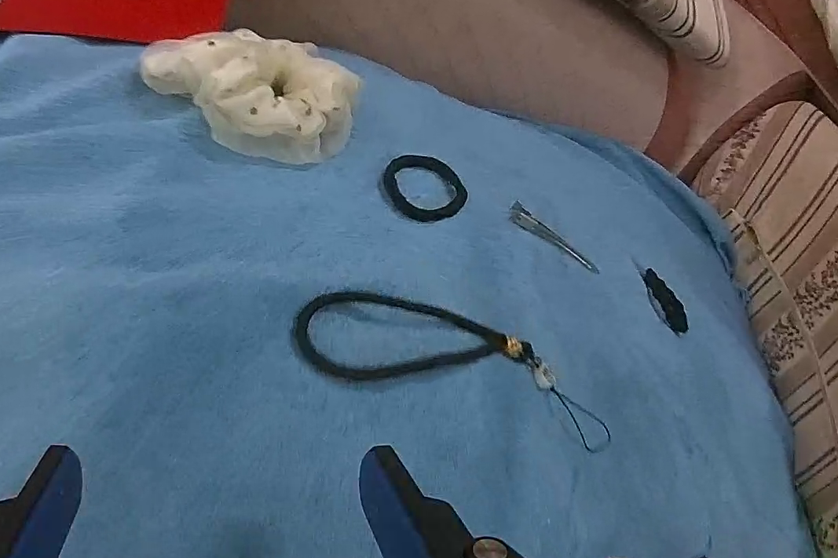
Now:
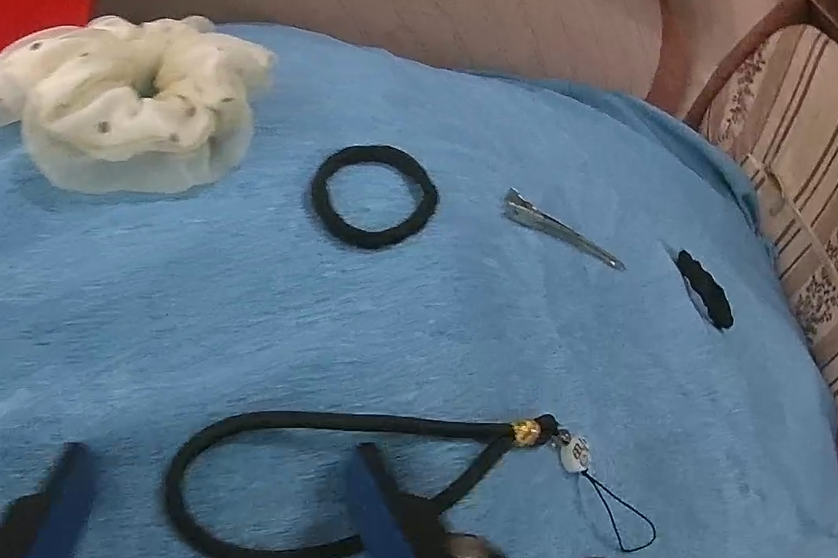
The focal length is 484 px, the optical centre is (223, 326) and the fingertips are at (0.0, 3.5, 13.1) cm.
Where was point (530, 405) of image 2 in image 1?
[516, 334]
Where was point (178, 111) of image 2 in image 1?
[300, 110]
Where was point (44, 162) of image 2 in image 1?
[212, 126]
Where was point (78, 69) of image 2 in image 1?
[242, 67]
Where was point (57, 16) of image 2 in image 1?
[199, 20]
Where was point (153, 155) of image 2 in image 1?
[282, 136]
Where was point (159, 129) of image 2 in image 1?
[290, 119]
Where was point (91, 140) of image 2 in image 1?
[244, 118]
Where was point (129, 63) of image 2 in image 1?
[270, 70]
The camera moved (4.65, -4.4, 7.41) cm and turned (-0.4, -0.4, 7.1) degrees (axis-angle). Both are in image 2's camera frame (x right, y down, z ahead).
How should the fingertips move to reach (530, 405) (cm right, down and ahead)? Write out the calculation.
Same point in image 1: (516, 334)
Lens distortion: too large to triangulate
Estimated depth ≈ 14.1 cm
Right of the camera ≈ 10.6 cm
Down from the camera ≈ 2.7 cm
From the fingertips = (right, down, depth) − fingertips = (10.6, 2.7, 14.1) − (0.0, 3.5, 13.1) = (10.6, -0.8, 1.0) cm
Between the fingers? no
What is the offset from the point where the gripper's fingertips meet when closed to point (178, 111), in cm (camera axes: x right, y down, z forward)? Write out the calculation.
Same point in image 1: (300, 110)
Lens distortion: too large to triangulate
Estimated depth ≈ 16.9 cm
Right of the camera ≈ -1.7 cm
Down from the camera ≈ -8.1 cm
From the fingertips = (right, down, depth) − fingertips = (-1.7, -8.1, 16.9) − (0.0, 3.5, 13.1) = (-1.7, -11.6, 3.8) cm
Between the fingers? no
